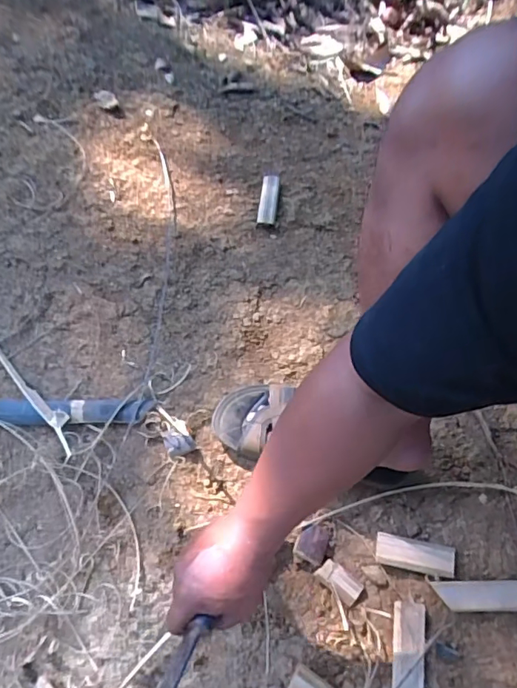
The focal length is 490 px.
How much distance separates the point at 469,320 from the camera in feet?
0.853

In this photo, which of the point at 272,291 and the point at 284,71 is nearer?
the point at 272,291

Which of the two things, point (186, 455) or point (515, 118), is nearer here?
point (515, 118)

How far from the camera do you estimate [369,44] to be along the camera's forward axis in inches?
47.57

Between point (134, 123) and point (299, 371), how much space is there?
58.9 centimetres

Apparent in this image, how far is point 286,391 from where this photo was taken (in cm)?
69.3

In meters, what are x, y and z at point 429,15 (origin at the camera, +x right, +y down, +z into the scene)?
(0.440, -0.847, 1.270)

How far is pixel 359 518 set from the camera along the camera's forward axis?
25.93 inches

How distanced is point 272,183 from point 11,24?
741 millimetres

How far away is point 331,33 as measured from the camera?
121.7 cm

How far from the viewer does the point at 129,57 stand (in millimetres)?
1074

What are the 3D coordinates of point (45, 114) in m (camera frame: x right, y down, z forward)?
(-0.402, -0.434, 0.930)

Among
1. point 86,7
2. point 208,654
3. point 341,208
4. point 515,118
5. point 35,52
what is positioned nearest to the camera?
point 515,118

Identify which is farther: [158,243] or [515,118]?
[158,243]

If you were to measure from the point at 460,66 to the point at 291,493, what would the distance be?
345 millimetres

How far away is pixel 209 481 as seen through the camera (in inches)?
26.51

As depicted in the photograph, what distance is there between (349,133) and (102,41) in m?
0.584

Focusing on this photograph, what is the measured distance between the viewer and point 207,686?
1.895ft

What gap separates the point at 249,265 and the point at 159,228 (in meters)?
0.165

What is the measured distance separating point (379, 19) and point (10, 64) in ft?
2.858

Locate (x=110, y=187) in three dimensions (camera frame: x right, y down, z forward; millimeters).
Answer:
(-259, -275, 864)

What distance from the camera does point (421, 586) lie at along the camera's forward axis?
0.628 meters

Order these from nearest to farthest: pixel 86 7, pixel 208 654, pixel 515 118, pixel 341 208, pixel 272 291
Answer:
pixel 515 118 < pixel 208 654 < pixel 272 291 < pixel 341 208 < pixel 86 7
